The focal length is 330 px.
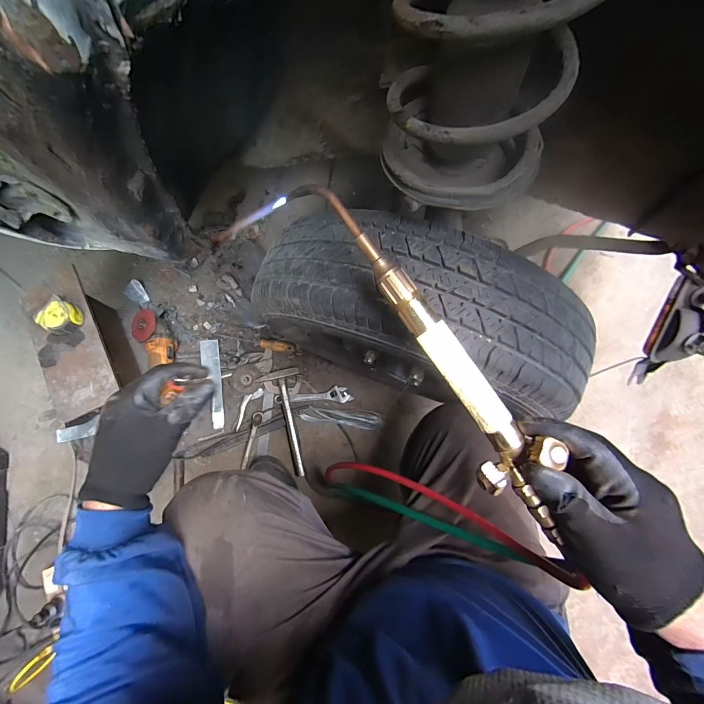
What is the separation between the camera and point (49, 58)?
0.20 metres

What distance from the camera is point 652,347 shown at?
22.96 inches

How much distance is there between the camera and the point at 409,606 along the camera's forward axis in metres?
0.35

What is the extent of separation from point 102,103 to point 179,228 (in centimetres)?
23.7

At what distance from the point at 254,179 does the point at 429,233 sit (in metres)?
0.89

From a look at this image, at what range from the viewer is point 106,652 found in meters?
0.29

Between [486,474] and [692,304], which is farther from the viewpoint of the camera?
[692,304]

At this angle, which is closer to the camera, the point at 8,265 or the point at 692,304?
the point at 692,304

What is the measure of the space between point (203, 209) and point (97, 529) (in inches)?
38.54

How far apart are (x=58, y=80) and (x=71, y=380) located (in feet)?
2.11

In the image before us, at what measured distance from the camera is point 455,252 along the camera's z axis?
0.34 m

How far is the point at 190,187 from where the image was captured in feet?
1.60

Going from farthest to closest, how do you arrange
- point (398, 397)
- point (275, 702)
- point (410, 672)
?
point (398, 397) → point (275, 702) → point (410, 672)

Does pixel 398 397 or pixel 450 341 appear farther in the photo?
pixel 398 397

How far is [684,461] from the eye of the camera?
0.92 metres

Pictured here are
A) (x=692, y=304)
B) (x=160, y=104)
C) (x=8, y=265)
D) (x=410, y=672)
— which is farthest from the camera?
(x=8, y=265)

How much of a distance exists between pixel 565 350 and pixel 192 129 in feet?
1.65

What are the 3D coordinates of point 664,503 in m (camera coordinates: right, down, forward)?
(0.214, 0.104, 0.229)

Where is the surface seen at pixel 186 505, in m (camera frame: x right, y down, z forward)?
(-0.190, 0.176, 0.377)

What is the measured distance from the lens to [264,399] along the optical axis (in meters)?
0.91

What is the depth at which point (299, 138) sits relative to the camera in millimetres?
559

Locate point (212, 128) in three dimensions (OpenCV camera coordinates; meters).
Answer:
(-0.185, -0.296, 0.442)

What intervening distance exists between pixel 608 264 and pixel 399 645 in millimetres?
1131
